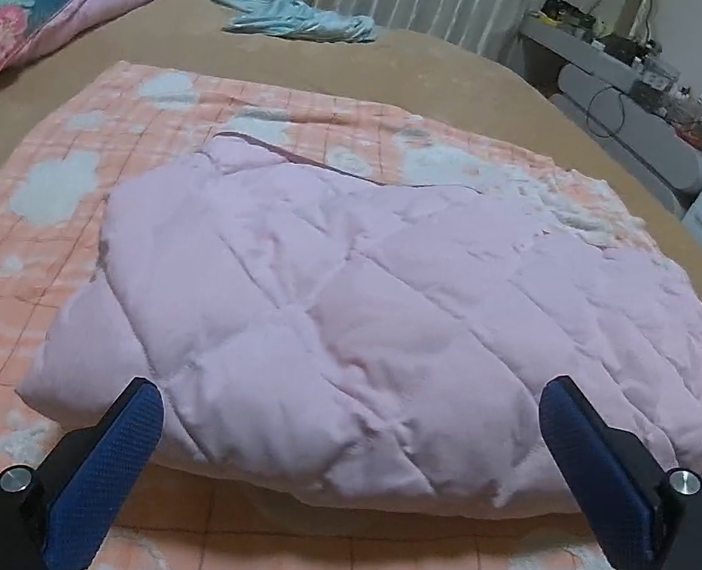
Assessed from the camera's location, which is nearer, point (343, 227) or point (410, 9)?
point (343, 227)

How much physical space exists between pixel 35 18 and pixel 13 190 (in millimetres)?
396

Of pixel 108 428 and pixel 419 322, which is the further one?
pixel 419 322

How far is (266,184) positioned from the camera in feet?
1.081

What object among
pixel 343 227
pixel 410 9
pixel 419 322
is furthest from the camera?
pixel 410 9

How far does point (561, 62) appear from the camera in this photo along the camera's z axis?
2385mm

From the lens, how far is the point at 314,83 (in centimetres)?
81.7

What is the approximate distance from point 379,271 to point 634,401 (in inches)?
7.60

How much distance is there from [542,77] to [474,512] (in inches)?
120.26

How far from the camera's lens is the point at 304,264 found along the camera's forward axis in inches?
10.04

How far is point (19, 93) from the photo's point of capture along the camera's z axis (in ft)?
1.717

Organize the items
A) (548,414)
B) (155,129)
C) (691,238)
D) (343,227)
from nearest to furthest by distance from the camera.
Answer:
(548,414) < (343,227) < (155,129) < (691,238)

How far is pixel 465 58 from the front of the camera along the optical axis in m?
1.516

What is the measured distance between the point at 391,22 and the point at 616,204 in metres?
2.285

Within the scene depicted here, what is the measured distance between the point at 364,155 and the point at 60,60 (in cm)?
57.9

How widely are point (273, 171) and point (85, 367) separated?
226mm

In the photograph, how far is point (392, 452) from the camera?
0.203 metres

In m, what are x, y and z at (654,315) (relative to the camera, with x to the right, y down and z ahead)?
(0.258, 0.030, 0.335)

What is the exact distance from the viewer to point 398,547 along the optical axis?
244mm

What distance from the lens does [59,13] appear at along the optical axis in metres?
0.595

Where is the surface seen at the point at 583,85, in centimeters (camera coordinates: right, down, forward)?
(120.3, -101.0, 201.7)

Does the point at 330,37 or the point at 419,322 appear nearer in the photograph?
the point at 419,322

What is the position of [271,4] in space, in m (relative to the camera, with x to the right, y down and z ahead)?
(-0.216, -0.758, 1.082)
